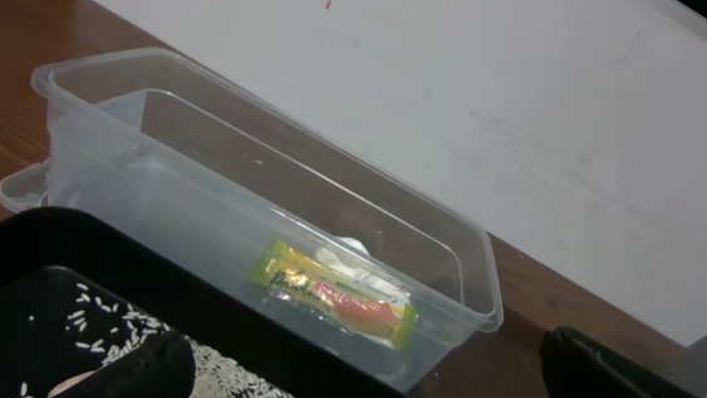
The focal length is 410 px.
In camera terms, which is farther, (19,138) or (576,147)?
(576,147)

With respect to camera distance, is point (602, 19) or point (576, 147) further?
point (576, 147)

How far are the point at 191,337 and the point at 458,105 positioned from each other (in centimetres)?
45.8

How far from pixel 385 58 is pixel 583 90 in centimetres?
26.9

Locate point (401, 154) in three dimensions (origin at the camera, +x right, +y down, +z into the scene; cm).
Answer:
(7.3, -6.7, 62.1)

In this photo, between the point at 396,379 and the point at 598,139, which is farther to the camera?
the point at 598,139

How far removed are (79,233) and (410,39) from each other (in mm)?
455

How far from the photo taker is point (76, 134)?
0.25 metres

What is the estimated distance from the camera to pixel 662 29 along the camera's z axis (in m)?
0.49

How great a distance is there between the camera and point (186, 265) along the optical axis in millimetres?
282

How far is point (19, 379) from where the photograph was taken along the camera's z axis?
7.96 inches

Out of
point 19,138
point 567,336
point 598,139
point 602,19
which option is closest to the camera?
point 567,336

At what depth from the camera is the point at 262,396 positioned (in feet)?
0.83

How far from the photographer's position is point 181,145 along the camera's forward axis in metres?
0.38

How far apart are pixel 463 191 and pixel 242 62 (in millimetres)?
384

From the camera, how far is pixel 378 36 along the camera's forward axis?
1.845 ft

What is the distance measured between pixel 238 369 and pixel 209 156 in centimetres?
19.9

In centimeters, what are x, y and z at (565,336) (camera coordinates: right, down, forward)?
(4.5, 2.9, 8.5)

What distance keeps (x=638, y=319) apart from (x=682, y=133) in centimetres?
30.8

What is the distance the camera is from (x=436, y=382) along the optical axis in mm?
326

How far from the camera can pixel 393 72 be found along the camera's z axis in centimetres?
57.7

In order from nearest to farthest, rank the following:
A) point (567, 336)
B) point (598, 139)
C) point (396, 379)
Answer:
point (567, 336)
point (396, 379)
point (598, 139)

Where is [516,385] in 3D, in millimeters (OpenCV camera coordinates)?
(150, 172, 368)
